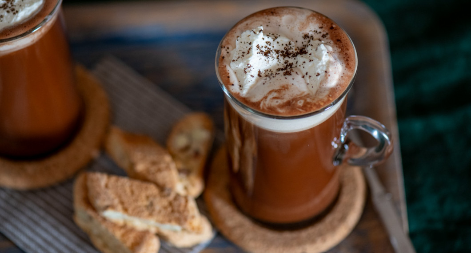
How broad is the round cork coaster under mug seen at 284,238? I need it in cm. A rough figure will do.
11 cm
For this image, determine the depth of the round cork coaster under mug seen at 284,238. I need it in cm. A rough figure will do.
52 cm
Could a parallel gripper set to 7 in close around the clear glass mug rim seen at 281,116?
yes
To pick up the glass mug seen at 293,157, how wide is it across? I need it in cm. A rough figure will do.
10 cm
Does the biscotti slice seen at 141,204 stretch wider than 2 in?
no
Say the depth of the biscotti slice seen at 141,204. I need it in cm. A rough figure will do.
51 cm
